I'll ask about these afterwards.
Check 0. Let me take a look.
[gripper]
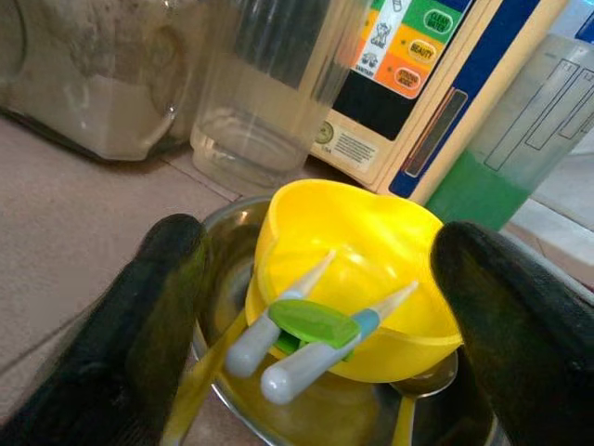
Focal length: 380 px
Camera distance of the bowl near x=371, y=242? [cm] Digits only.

22.7

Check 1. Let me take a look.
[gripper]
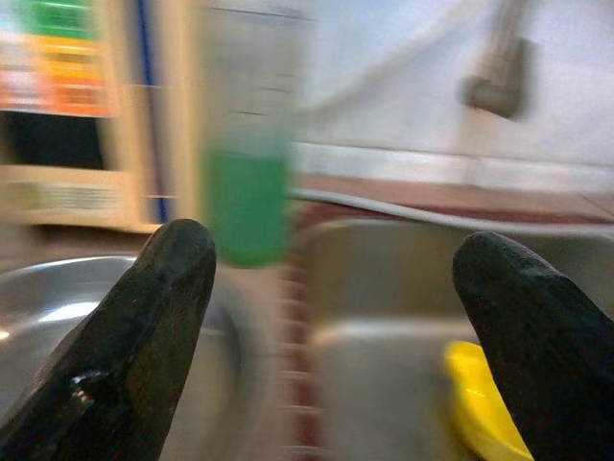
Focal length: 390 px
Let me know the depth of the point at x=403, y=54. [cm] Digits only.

39.5

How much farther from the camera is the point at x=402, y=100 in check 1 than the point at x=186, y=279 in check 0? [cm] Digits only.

33.8

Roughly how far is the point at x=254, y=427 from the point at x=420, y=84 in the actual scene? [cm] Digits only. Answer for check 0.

23.8

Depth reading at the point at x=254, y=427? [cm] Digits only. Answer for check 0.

12.4

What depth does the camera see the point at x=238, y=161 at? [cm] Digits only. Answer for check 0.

26.8

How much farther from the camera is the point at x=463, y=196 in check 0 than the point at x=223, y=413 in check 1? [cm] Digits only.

10.6

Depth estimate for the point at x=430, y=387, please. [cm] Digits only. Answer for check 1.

40.2

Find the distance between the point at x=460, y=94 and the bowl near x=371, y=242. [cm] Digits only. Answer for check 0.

12.4

